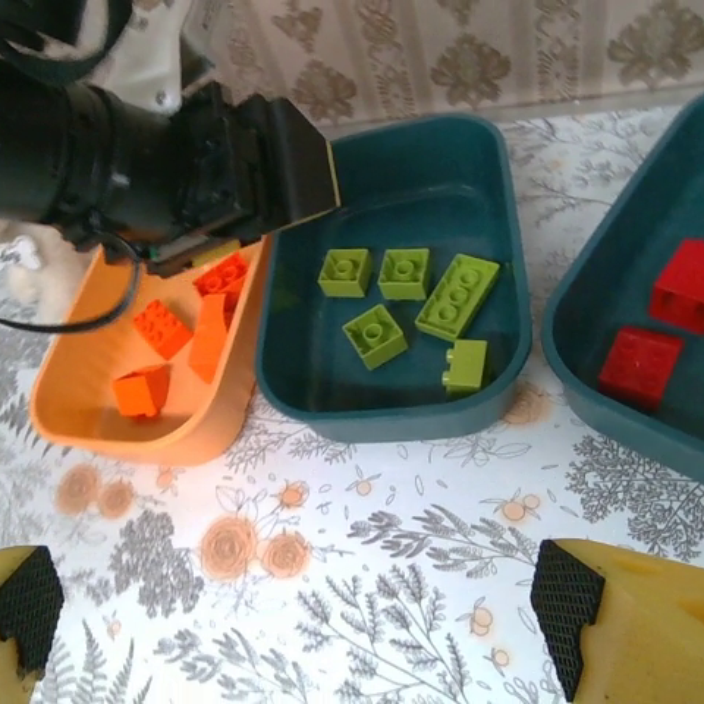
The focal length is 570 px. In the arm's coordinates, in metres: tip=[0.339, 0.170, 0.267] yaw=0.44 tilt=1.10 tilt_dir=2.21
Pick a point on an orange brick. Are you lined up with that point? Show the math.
Orange brick: pixel (157, 323)
Going straight down, the gripper lands at: (481, 695)
Error right in the picture ~ -0.204 m
Error up in the picture ~ 0.276 m
Picture right, in the arm's axes = (cos(yaw), sin(yaw)) = (cos(0.44), sin(0.44)) = (0.905, 0.426)
Picture up, in the arm's axes = (-sin(yaw), cos(yaw)) = (-0.426, 0.905)
Move = error right * picture right + error up * picture up = -0.204 * (0.905, 0.426) + 0.276 * (-0.426, 0.905) = (-0.302, 0.163) m
Goal = tip + move = (0.339, 0.170) + (-0.302, 0.163) = (0.037, 0.333) m
Distance to move = sqrt((-0.302)**2 + 0.163**2) = 0.343 m
Lined up (within 0.02 m)? 0.343 >= 0.02, so no
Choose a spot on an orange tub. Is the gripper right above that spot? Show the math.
Orange tub: pixel (200, 424)
Going straight down, the gripper lands at: (481, 695)
Error right in the picture ~ -0.134 m
Error up in the picture ~ 0.149 m
Picture right, in the arm's axes = (cos(yaw), sin(yaw)) = (cos(0.44), sin(0.44)) = (0.905, 0.426)
Picture up, in the arm's axes = (-sin(yaw), cos(yaw)) = (-0.426, 0.905)
Move = error right * picture right + error up * picture up = -0.134 * (0.905, 0.426) + 0.149 * (-0.426, 0.905) = (-0.185, 0.078) m
Goal = tip + move = (0.339, 0.170) + (-0.185, 0.078) = (0.154, 0.248) m
Distance to move = sqrt((-0.185)**2 + 0.078**2) = 0.201 m
Lined up (within 0.02 m)? 0.201 >= 0.02, so no
